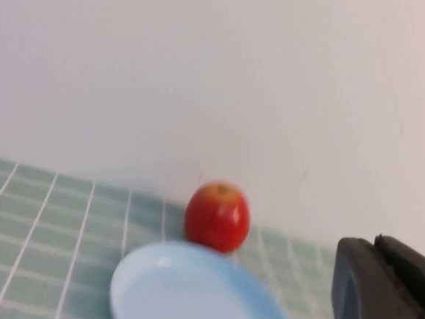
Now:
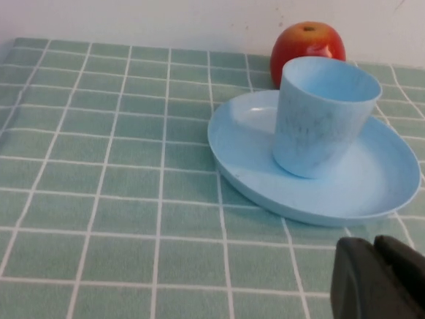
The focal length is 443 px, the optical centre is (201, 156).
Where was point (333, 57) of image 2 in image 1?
[238, 223]
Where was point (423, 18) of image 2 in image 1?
[319, 202]
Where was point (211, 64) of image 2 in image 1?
[130, 205]
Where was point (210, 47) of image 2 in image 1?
[133, 189]
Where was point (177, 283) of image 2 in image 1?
out of view
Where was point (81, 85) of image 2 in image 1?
out of view
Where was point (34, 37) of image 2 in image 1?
out of view
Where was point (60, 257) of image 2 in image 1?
out of view
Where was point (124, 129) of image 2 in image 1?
[29, 262]
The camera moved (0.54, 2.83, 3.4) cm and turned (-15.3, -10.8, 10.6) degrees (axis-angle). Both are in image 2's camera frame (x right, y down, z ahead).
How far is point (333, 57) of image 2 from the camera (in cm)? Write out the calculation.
Same point in image 1: (238, 223)
Lens distortion: small
With the camera's turn undone = (238, 223) rotated by (15.3, 10.8, -10.6) degrees = (325, 88)
Shift in y = 88 − 57 = 31 px
Pixels from centre = 88 − 156 = -68 px
Depth = (focal length × move down − pixels from centre × move ahead) ÷ shift = (443 × 2.83 − (-68) × 3.4) ÷ 31 = (1253.69 − (-231.2)) ÷ 31 = 1484.89 ÷ 31 = 47.9 cm
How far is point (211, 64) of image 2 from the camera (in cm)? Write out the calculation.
Same point in image 1: (130, 205)
Lens distortion: small
With the camera's turn undone = (130, 205) rotated by (15.3, 10.8, -10.6) degrees = (213, 91)
Shift in y = 91 − 64 = 27 px
Pixels from centre = 91 − 156 = -65 px
Depth = (focal length × move down − pixels from centre × move ahead) ÷ shift = (443 × 2.83 − (-65) × 3.4) ÷ 27 = (1253.69 − (-221)) ÷ 27 = 1474.69 ÷ 27 = 54.6 cm
